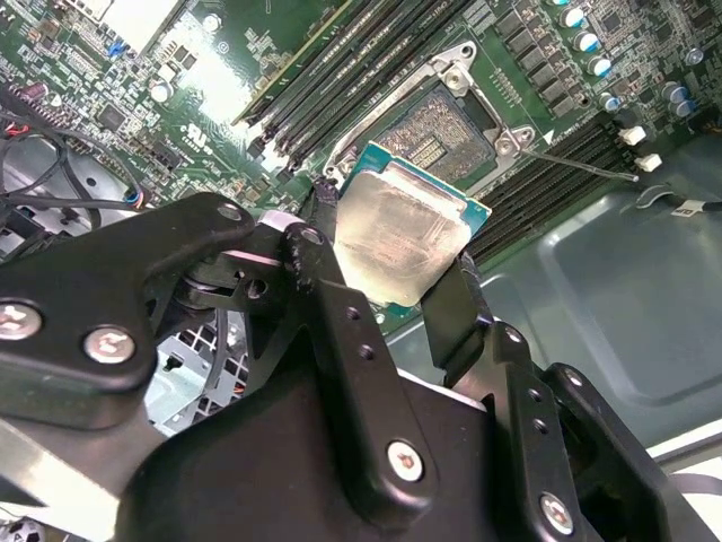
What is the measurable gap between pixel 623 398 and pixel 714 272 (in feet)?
0.23

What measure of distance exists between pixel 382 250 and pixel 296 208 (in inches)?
5.43

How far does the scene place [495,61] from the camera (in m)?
0.22

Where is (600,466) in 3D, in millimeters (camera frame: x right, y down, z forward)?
(53, 43, 96)

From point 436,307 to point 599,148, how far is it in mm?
165

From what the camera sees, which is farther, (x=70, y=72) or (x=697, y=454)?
(x=70, y=72)

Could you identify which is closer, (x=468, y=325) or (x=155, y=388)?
(x=468, y=325)

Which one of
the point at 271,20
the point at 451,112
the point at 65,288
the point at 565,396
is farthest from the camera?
the point at 451,112

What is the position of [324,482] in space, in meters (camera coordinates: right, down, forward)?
(-0.005, 0.030, 0.062)

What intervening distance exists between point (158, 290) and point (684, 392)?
18.8 centimetres

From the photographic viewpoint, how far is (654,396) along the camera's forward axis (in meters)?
0.18

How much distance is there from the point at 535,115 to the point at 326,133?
0.11 m

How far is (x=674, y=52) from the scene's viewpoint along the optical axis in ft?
0.71

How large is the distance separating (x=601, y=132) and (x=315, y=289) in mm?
217

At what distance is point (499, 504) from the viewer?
7.2cm

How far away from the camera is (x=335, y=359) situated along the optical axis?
0.07 m

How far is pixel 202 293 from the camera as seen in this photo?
0.10 metres

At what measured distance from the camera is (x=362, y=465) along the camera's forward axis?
0.06m

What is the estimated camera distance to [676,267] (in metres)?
0.21

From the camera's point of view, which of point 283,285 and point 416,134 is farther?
point 416,134

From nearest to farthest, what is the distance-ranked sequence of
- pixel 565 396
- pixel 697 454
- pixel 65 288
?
1. pixel 65 288
2. pixel 565 396
3. pixel 697 454

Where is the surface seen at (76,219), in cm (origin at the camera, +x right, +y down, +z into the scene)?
(-18.8, -3.3, 29.5)

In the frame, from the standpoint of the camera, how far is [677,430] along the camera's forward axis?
6.13 inches
